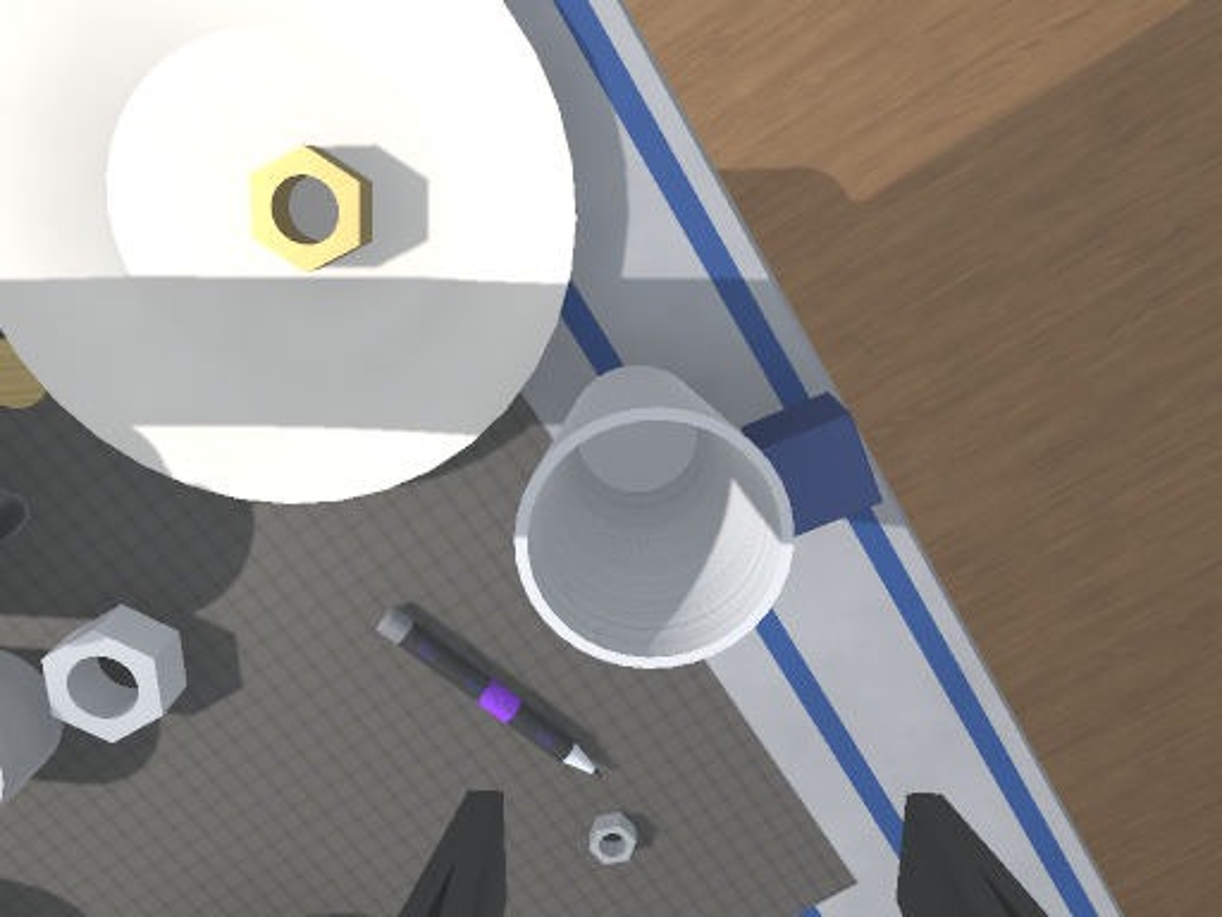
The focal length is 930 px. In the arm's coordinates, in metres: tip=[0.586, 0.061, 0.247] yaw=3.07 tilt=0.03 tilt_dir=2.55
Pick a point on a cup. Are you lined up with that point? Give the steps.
Cup: at (652, 526)
Where the gripper would land: (634, 418)
Offset right in the picture ≈ 0.005 m
Offset up in the picture ≈ -0.029 m
Picture right, in the arm's axes = (cos(yaw), sin(yaw)) = (cos(3.07), sin(3.07)) = (-0.997, 0.072)
Picture up, in the arm's axes = (-sin(yaw), cos(yaw)) = (-0.072, -0.997)
Move = offset right · picture right + offset up · picture up = 0.005 · (-0.997, 0.072) + (-0.029) · (-0.072, -0.997) = (-0.003, 0.029) m
Target = tip + move = (0.586, 0.061) + (-0.003, 0.029) = (0.583, 0.090) m
Distance to move = √((-0.003)² + 0.029²) = 0.029 m
Lined up (within 0.02 m)? 0.029 ≥ 0.02, so no
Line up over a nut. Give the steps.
Nut: at (280, 220)
Where the gripper would land: (634, 418)
Offset right in the picture ≈ -0.110 m
Offset up in the picture ≈ 0.065 m
Picture right, in the arm's axes = (cos(yaw), sin(yaw)) = (cos(3.07), sin(3.07)) = (-0.997, 0.072)
Picture up, in the arm's axes = (-sin(yaw), cos(yaw)) = (-0.072, -0.997)
Move = offset right · picture right + offset up · picture up = -0.110 · (-0.997, 0.072) + 0.065 · (-0.072, -0.997) = (0.105, -0.073) m
Target = tip + move = (0.586, 0.061) + (0.105, -0.073) = (0.691, -0.012) m
Distance to move = √(0.105² + (-0.073)²) = 0.128 m
Lined up before moving (within 0.02 m)? 0.128 ≥ 0.02, so no
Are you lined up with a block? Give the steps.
Block: at (817, 462)
Where the gripper would land: (634, 418)
Offset right in the picture ≈ 0.056 m
Offset up in the picture ≈ -0.007 m
Picture right, in the arm's axes = (cos(yaw), sin(yaw)) = (cos(3.07), sin(3.07)) = (-0.997, 0.072)
Picture up, in the arm's axes = (-sin(yaw), cos(yaw)) = (-0.072, -0.997)
Move = offset right · picture right + offset up · picture up = 0.056 · (-0.997, 0.072) + (-0.007) · (-0.072, -0.997) = (-0.055, 0.011) m
Target = tip + move = (0.586, 0.061) + (-0.055, 0.011) = (0.531, 0.072) m
Distance to move = √((-0.055)² + 0.011²) = 0.056 m
Lined up (within 0.02 m)? 0.056 ≥ 0.02, so no
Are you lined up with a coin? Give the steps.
Coin: at (17, 380)
Where the gripper would land: (634, 418)
Offset right in the picture ≈ -0.206 m
Offset up in the picture ≈ 0.013 m
Picture right, in the arm's axes = (cos(yaw), sin(yaw)) = (cos(3.07), sin(3.07)) = (-0.997, 0.072)
Picture up, in the arm's axes = (-sin(yaw), cos(yaw)) = (-0.072, -0.997)
Move = offset right · picture right + offset up · picture up = -0.206 · (-0.997, 0.072) + 0.013 · (-0.072, -0.997) = (0.204, -0.028) m
Target = tip + move = (0.586, 0.061) + (0.204, -0.028) = (0.790, 0.033) m
Distance to move = √(0.204² + (-0.028)²) = 0.206 m
Lined up (within 0.02 m)? 0.206 ≥ 0.02, so no
